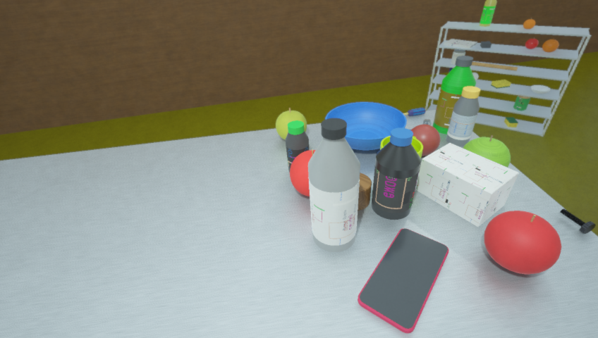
The estimated depth of the spot at (156,139) from the camera is 252 centimeters.
Judging by eye, the bottle at pixel (395,176) is 43 centimeters from the camera.
Straight-line distance, the bottle at pixel (395,176) to the bolt at pixel (584,226): 27 centimeters.
The camera sees the spot at (176,206) at a depth of 54 centimeters.
Judging by eye, the bolt at pixel (584,226) is 43 centimeters from the camera.
The 3D distance between the spot at (176,206) and the spot at (156,139) comes to 222 centimeters.
